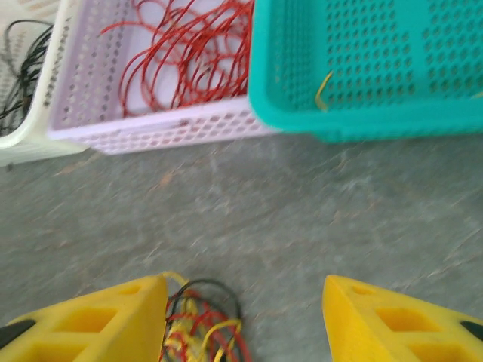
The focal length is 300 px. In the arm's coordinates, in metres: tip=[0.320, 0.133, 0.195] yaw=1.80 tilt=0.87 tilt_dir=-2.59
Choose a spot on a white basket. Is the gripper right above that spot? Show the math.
White basket: at (27, 143)
Spot straight below the gripper: (320, 288)
Gap right in the image ≈ -0.278 m
Gap up in the image ≈ 0.145 m
Image right, in the arm's axes = (cos(yaw), sin(yaw)) = (cos(1.80), sin(1.80)) = (-0.227, 0.974)
Image up, in the arm's axes = (-sin(yaw), cos(yaw)) = (-0.974, -0.227)
Move = gap right × image right + gap up × image up = -0.278 × (-0.227, 0.974) + 0.145 × (-0.974, -0.227) = (-0.078, -0.304) m
Target = tip + move = (0.320, 0.133) + (-0.078, -0.304) = (0.242, -0.171) m
Length of the move = √((-0.078)² + (-0.304)²) = 0.314 m
Lined up (within 0.02 m)? 0.314 ≥ 0.02, so no
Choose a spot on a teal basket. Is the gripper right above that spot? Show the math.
Teal basket: at (403, 59)
Spot straight below the gripper: (320, 288)
Gap right in the image ≈ 0.101 m
Gap up in the image ≈ 0.208 m
Image right, in the arm's axes = (cos(yaw), sin(yaw)) = (cos(1.80), sin(1.80)) = (-0.227, 0.974)
Image up, in the arm's axes = (-sin(yaw), cos(yaw)) = (-0.974, -0.227)
Move = gap right × image right + gap up × image up = 0.101 × (-0.227, 0.974) + 0.208 × (-0.974, -0.227) = (-0.226, 0.051) m
Target = tip + move = (0.320, 0.133) + (-0.226, 0.051) = (0.094, 0.184) m
Length of the move = √((-0.226)² + 0.051²) = 0.232 m
Lined up (within 0.02 m)? 0.232 ≥ 0.02, so no
